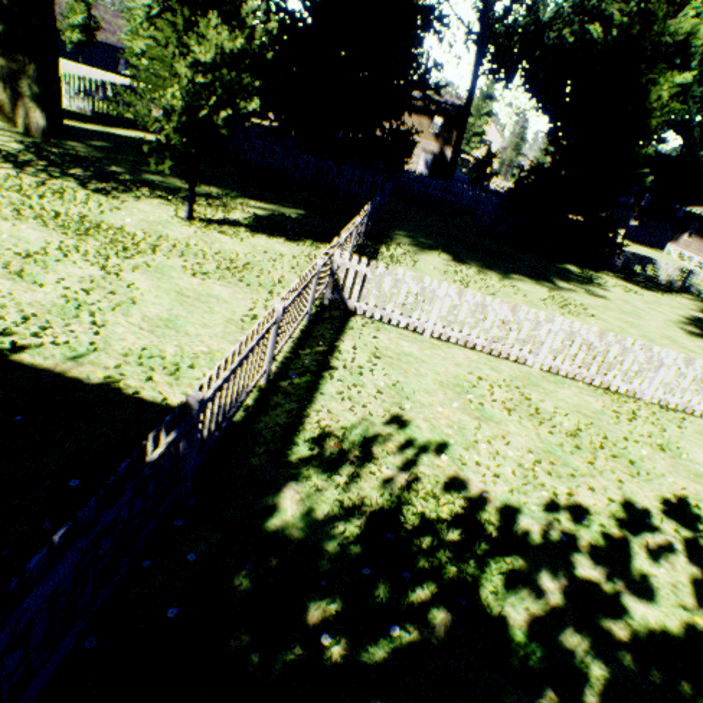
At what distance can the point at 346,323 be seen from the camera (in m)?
9.65

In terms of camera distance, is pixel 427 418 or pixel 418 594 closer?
pixel 418 594

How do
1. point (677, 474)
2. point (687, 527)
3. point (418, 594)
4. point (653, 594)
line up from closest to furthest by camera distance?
point (418, 594)
point (653, 594)
point (687, 527)
point (677, 474)

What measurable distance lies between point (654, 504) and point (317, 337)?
6.03 meters

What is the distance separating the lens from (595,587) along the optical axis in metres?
5.10

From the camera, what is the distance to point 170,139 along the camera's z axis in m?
11.5

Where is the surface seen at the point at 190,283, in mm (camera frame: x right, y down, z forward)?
(-3231, -1407, 9486)

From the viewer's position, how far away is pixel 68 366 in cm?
626

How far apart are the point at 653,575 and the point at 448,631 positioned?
9.73 feet

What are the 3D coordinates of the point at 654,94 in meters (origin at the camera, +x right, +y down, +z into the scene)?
(14.17, -12.02, 20.05)

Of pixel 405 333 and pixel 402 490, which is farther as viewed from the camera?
pixel 405 333

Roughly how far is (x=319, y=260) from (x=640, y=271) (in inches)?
1053

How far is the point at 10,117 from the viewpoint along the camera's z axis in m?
17.8

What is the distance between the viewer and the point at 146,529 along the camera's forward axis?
4121 mm

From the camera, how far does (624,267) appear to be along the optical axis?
90.2 feet

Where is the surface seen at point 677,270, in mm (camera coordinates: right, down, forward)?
(18357, -4587, 24621)

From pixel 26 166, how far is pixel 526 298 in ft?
53.0

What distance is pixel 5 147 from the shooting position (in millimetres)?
15163

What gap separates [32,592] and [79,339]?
193 inches

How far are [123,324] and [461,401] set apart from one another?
18.6 ft

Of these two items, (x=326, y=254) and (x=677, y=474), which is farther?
(x=326, y=254)

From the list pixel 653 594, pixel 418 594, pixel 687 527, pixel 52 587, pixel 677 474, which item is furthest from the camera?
pixel 677 474

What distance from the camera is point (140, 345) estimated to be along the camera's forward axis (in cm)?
710
